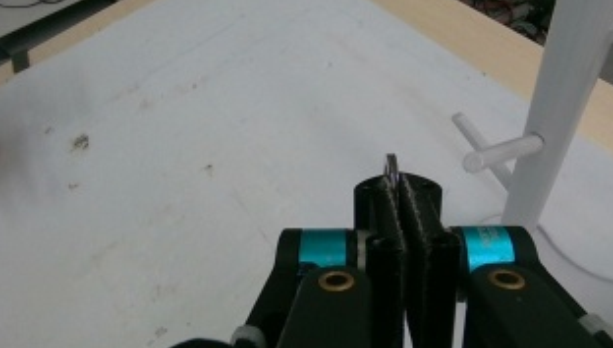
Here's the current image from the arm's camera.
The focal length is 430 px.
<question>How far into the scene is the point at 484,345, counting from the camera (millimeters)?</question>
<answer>Somewhere near 65 mm.</answer>
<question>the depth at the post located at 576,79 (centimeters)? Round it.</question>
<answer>The depth is 14 cm.</answer>
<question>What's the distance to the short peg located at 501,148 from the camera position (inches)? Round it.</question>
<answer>The depth is 6 in.</answer>
